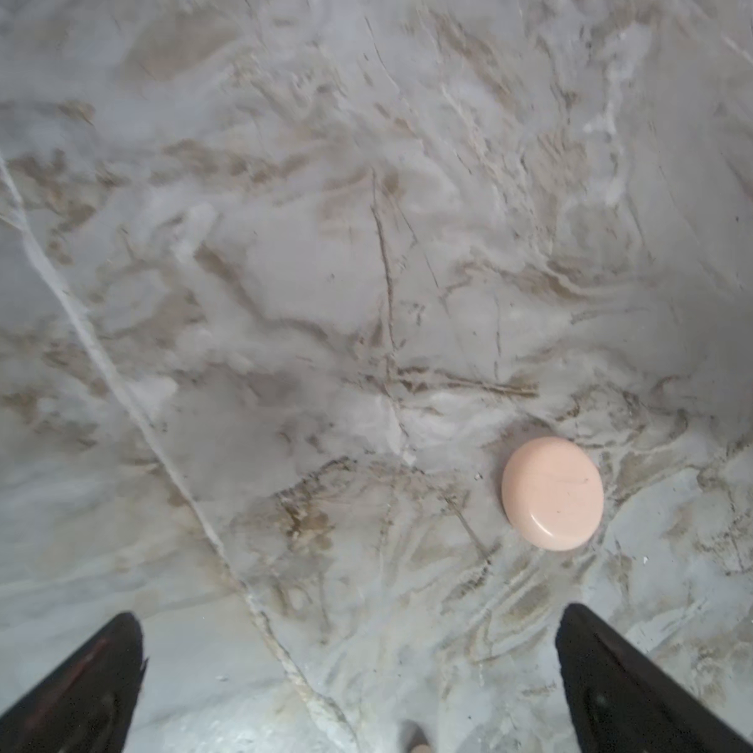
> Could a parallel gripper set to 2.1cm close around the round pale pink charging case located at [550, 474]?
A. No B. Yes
A
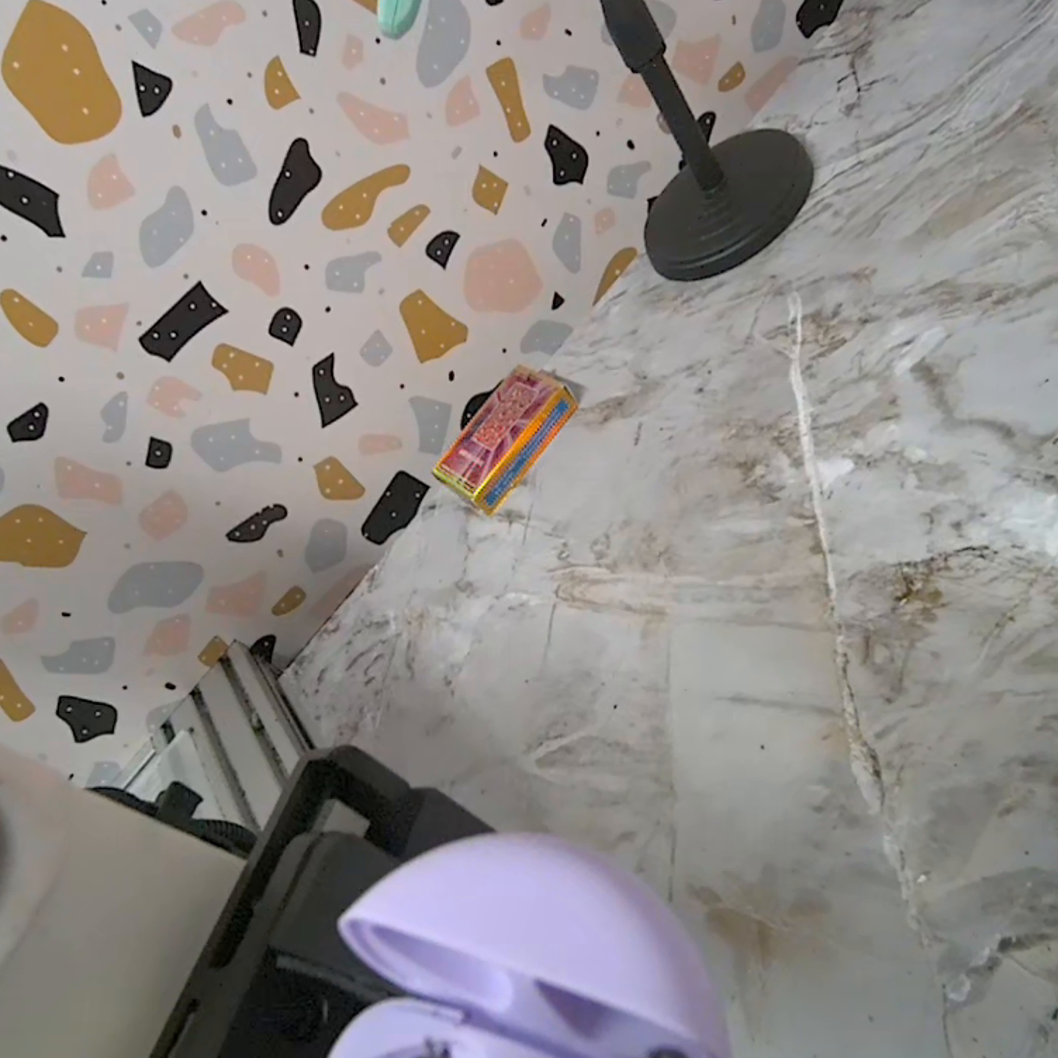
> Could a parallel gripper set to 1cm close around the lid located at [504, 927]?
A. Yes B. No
B
